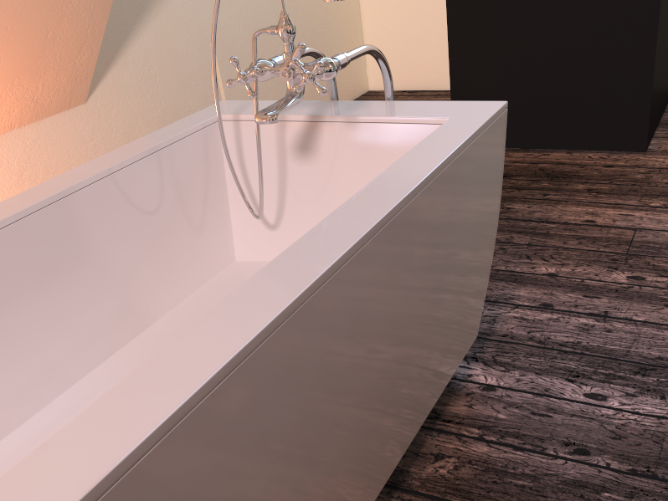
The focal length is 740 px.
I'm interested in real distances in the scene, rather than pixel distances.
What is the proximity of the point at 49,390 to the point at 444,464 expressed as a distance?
846mm

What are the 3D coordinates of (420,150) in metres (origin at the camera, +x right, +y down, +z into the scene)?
(0.17, -0.19, 1.46)

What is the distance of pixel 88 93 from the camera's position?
9.12ft

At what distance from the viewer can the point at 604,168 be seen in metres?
3.14

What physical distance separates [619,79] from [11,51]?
2360 mm

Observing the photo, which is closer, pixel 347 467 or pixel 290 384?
pixel 290 384

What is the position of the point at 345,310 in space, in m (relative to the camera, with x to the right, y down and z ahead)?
(0.02, 0.09, 1.09)

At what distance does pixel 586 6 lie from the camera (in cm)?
311

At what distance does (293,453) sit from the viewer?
40.0 inches

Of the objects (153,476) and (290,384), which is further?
(290,384)

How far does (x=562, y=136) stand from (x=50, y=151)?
7.15 ft

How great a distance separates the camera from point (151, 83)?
3123 mm

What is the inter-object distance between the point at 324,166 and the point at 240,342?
1.02 metres

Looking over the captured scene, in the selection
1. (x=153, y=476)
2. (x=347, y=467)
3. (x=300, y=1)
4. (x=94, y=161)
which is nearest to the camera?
(x=153, y=476)

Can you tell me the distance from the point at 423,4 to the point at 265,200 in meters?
3.02

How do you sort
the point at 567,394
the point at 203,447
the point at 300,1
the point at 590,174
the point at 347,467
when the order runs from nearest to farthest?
1. the point at 203,447
2. the point at 347,467
3. the point at 567,394
4. the point at 590,174
5. the point at 300,1

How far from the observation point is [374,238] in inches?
45.3

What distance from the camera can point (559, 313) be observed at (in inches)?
83.6

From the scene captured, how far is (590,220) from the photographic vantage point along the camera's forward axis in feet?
8.79

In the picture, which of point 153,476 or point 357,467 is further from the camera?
point 357,467

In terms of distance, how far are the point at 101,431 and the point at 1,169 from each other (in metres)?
2.03

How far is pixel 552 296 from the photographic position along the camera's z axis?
7.26ft

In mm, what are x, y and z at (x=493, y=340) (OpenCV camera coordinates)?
(437, 248, 2031)
